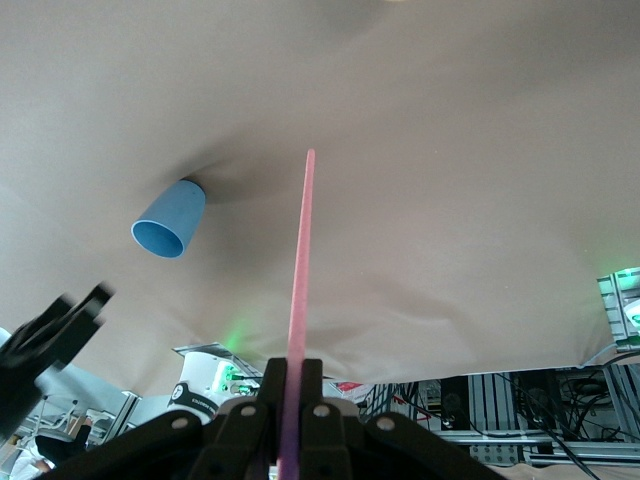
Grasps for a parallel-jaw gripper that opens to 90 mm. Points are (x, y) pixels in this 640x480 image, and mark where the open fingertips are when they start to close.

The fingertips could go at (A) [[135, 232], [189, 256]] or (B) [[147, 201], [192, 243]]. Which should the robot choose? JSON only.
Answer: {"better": "B", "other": "slips"}

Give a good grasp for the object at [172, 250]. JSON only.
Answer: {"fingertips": [[138, 208], [195, 241]]}

